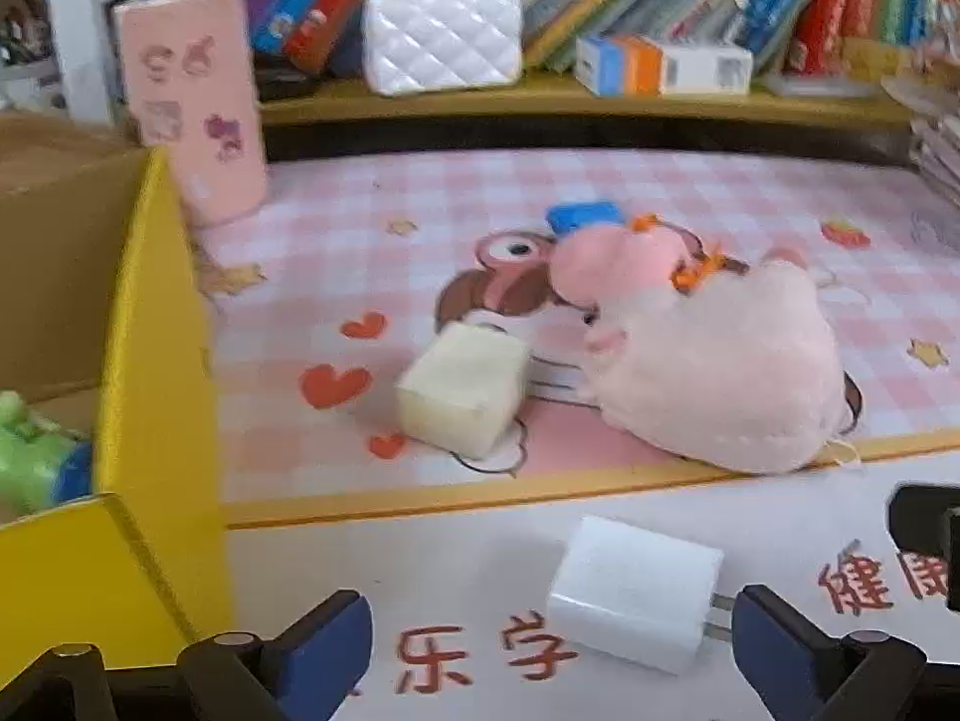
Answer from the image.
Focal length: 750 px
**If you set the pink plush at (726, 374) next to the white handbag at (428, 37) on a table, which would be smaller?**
the pink plush

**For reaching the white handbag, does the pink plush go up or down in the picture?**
up

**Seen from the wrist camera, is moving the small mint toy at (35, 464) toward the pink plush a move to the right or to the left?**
right

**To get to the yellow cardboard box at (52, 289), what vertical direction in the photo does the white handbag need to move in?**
down

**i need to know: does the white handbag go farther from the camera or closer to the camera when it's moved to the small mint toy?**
closer

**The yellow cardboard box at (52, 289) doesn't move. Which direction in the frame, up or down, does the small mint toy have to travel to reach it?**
up

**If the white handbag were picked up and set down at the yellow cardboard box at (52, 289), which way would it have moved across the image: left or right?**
left

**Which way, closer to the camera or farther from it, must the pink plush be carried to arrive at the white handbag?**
farther

